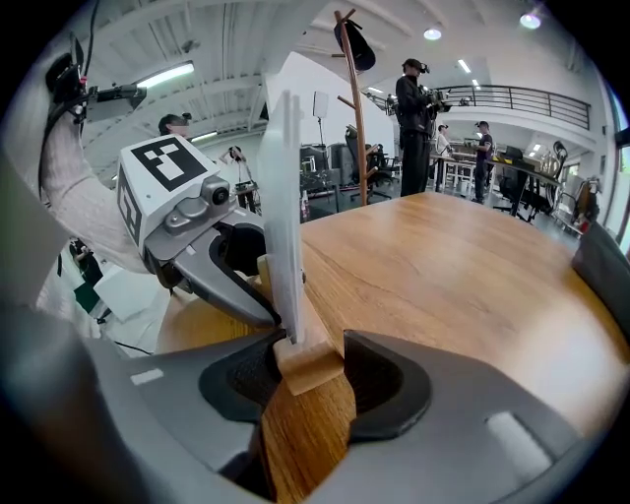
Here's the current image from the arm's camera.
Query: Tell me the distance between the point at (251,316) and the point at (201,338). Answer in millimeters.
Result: 116 millimeters
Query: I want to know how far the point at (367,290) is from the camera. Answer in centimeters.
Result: 17.1 centimeters
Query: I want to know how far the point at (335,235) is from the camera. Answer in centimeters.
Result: 30.5 centimeters
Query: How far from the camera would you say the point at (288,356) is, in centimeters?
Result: 7.6 centimeters
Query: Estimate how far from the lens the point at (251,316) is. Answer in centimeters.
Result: 9.6 centimeters
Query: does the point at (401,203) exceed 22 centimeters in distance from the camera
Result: yes
